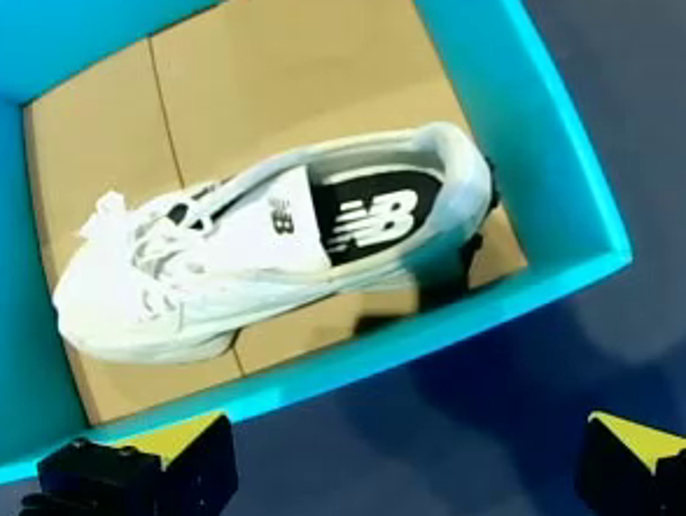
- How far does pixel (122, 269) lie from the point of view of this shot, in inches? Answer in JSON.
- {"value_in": 10.3}
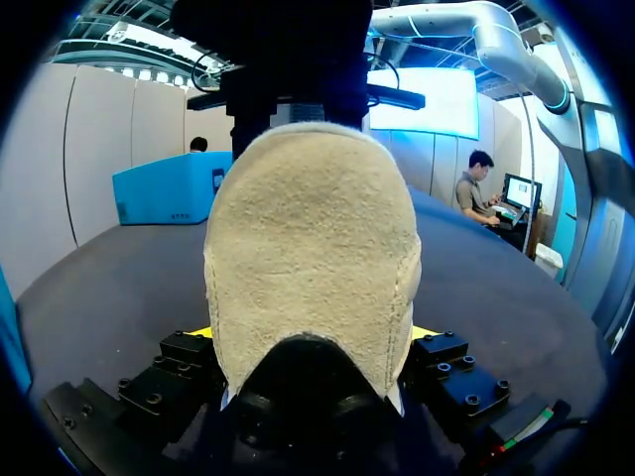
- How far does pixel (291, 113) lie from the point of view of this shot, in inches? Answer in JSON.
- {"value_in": 3.8}
